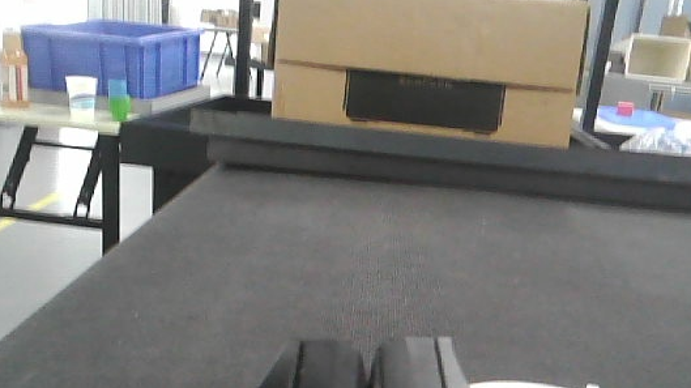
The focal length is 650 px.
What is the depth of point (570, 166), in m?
0.98
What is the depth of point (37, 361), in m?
0.44
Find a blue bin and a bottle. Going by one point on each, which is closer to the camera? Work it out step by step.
Blue bin: pixel (157, 56), depth ≈ 165.2 cm
Bottle: pixel (12, 56), depth ≈ 148.5 cm
Depths: 148.5 < 165.2
Answer: bottle
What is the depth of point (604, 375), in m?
0.49
